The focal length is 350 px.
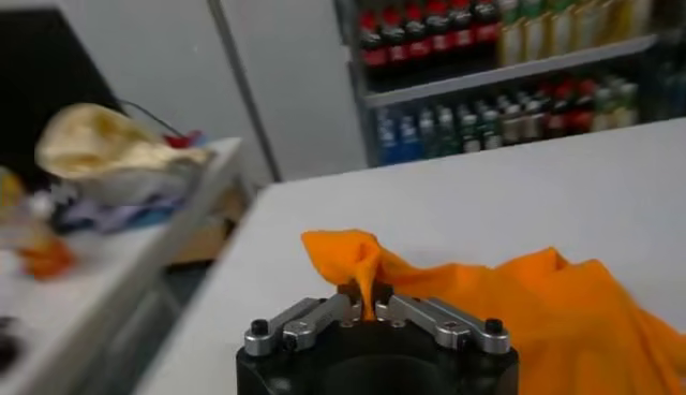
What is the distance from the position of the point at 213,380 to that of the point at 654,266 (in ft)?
1.383

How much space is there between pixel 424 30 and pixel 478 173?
78.3cm

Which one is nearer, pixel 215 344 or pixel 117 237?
pixel 215 344

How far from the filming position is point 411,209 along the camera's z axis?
1.596 ft

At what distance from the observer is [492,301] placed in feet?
0.981

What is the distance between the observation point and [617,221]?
0.376 metres

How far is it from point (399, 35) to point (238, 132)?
1140 millimetres

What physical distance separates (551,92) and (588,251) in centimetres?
104.2

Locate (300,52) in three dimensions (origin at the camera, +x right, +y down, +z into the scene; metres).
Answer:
(-0.205, -0.725, 1.696)

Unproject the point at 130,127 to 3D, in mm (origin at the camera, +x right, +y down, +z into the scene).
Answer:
(-450, -160, 740)

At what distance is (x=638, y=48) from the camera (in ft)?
3.514

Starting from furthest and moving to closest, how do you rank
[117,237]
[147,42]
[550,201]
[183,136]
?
[147,42] > [183,136] > [117,237] > [550,201]

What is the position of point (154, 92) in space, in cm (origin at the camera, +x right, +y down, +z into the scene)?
(-101.6, -59.3, 189.3)

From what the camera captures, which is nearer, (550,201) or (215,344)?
(215,344)

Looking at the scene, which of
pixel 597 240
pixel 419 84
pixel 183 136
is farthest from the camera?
pixel 419 84

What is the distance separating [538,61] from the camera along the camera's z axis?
1105mm

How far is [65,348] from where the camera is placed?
435 mm

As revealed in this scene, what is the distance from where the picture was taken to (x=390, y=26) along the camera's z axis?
1.134 meters

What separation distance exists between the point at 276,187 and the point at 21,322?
1.345 ft

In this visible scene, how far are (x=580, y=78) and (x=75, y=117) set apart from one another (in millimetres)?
1445

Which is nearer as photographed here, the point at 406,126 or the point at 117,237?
the point at 117,237

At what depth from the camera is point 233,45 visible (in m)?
1.719

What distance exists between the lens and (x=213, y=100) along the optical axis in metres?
1.881
